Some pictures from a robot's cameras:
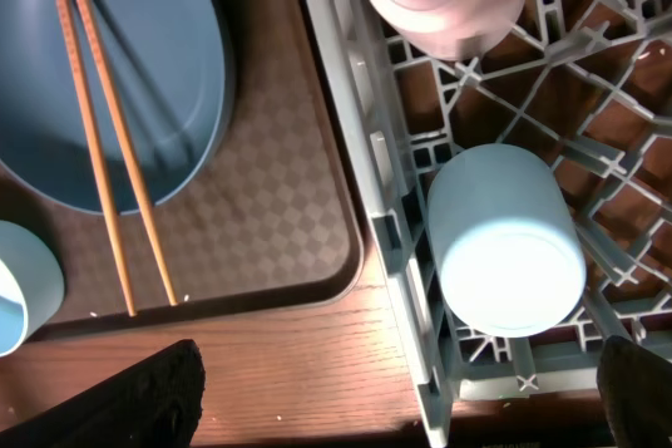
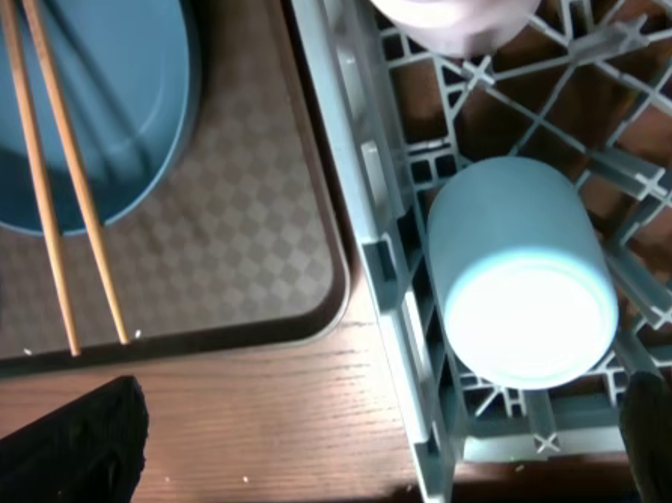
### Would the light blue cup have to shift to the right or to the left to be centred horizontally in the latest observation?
left

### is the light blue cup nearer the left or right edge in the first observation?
right

